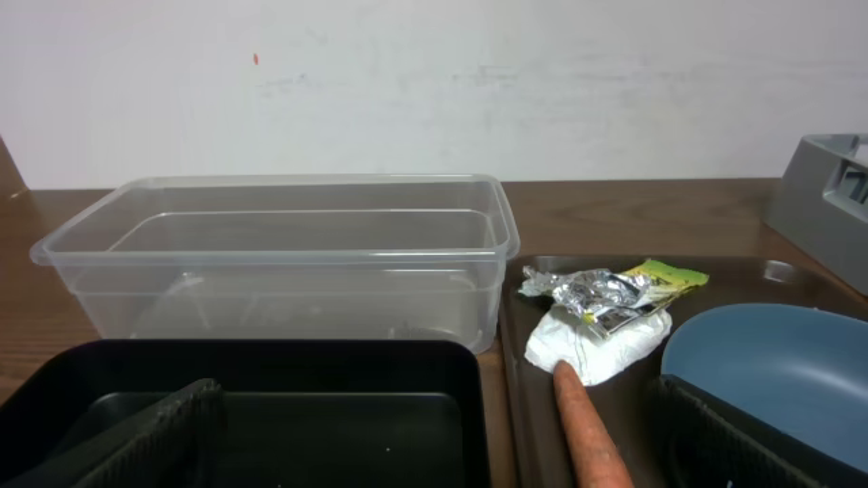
The horizontal offset in the image from the tool tip to the carrot at pixel x=598, y=462 is 3 inches right.
The forward distance from the fingertips along the approach axis to the carrot at pixel x=598, y=462 is 3 inches.
